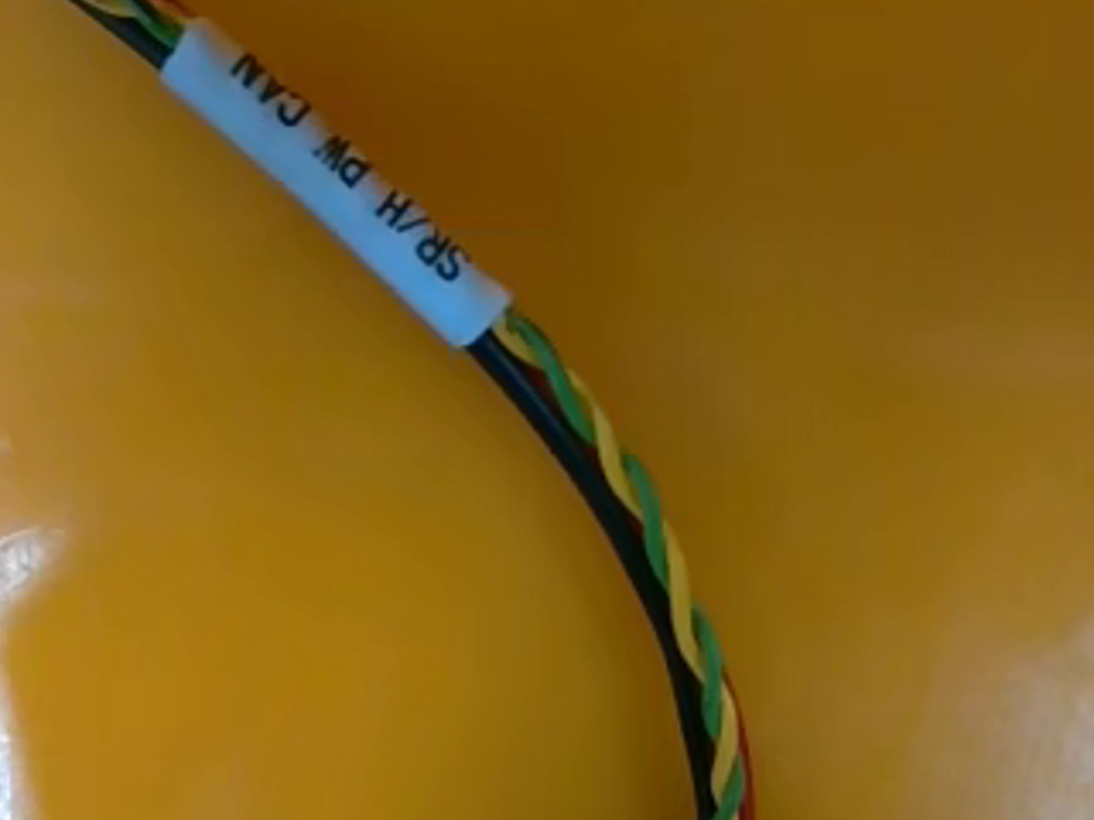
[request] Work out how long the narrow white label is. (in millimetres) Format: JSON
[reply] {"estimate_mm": 24}
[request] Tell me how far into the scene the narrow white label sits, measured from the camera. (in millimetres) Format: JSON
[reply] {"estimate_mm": 77}
